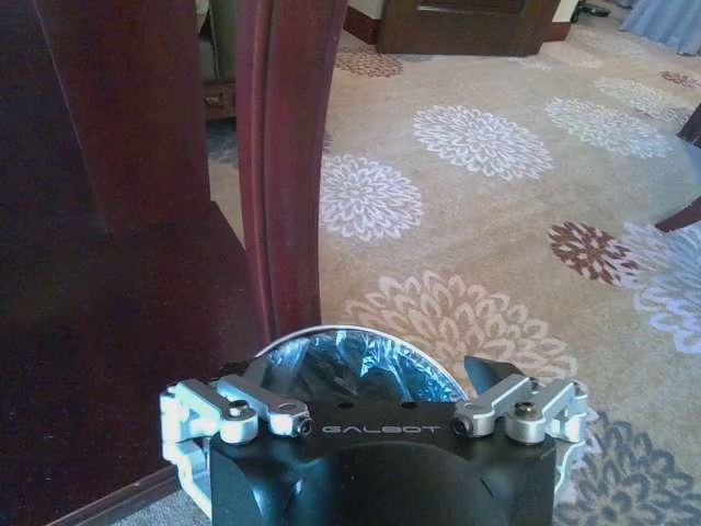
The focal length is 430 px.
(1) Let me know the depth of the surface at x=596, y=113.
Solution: around 1.62 m
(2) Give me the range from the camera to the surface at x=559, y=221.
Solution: around 1.05 m
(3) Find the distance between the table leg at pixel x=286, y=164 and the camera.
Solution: around 0.36 m
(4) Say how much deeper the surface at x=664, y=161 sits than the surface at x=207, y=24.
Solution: around 0.53 m
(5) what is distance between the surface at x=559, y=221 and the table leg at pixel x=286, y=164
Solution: around 0.90 m
